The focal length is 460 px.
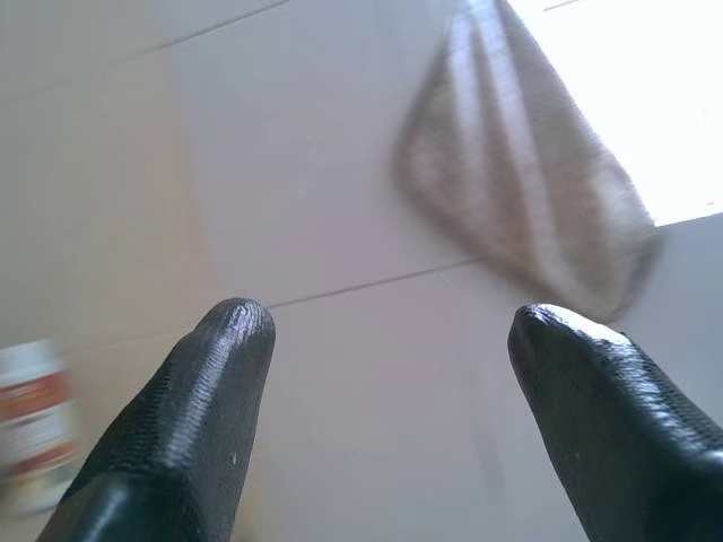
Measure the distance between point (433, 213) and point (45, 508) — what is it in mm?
400

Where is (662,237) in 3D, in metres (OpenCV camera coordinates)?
(0.231, -0.025, 0.351)

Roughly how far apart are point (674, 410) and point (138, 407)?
2.86 inches

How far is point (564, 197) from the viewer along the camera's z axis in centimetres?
35.7

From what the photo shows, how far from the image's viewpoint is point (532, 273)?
34.6cm

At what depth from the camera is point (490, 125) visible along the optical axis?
356mm

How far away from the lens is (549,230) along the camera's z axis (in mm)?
350

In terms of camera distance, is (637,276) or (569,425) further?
(637,276)

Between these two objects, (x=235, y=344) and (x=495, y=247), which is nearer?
(x=235, y=344)

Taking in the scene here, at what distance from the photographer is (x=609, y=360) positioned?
0.070 meters

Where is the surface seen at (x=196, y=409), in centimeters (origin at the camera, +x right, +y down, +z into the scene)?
(-2.3, 1.9, 6.2)

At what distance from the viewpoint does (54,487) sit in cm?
38.1

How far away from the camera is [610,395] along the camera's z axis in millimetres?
66

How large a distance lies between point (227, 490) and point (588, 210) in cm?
35.4

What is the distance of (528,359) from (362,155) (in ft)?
1.008

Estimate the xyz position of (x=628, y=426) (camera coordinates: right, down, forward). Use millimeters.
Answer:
(37, 22, 63)

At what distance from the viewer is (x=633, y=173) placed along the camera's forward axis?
1.235ft

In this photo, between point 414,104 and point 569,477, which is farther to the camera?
point 414,104

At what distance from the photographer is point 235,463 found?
3.00 inches

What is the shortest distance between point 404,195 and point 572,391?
0.307 meters

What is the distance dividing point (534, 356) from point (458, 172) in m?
0.278
